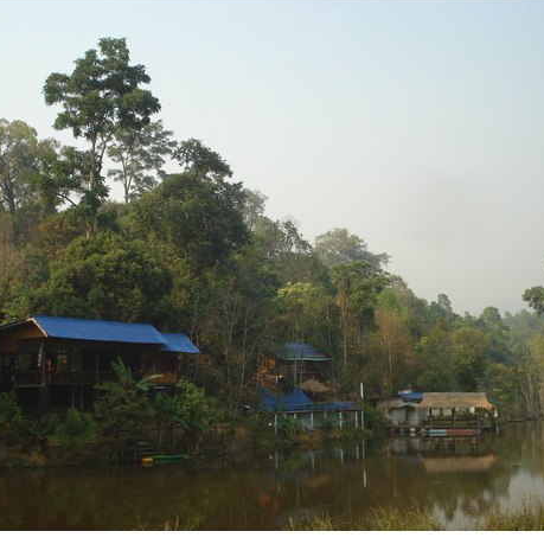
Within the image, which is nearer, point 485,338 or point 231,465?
point 231,465

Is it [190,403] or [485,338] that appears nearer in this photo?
[190,403]

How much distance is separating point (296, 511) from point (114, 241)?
1570cm

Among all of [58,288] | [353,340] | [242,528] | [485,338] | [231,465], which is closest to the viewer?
[242,528]

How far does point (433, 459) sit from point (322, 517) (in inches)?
496

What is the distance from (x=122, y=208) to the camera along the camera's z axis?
45.4m

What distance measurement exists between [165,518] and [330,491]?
211 inches

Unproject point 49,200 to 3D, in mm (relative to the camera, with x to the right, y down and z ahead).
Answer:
(-10087, -3219, 29077)

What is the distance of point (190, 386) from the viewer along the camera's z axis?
23.2 metres

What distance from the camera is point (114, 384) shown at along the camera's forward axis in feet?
66.2

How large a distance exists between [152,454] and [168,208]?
51.5 feet

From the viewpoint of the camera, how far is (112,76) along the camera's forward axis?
1244 inches

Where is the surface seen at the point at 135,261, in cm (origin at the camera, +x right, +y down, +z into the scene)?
(-562, -44, 2660)

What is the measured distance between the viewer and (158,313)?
26900 millimetres

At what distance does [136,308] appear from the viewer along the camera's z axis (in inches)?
1021

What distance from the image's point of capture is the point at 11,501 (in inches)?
541

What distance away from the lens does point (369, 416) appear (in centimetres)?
3364

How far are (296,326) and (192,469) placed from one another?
47.3 ft

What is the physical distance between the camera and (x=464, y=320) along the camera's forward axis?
69881 millimetres

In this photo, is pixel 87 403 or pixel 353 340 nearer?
pixel 87 403

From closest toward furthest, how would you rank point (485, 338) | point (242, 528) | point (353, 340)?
point (242, 528)
point (353, 340)
point (485, 338)

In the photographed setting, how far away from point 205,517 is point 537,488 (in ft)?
29.8

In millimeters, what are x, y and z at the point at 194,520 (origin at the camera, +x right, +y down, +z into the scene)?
(-1506, 4859, 12704)
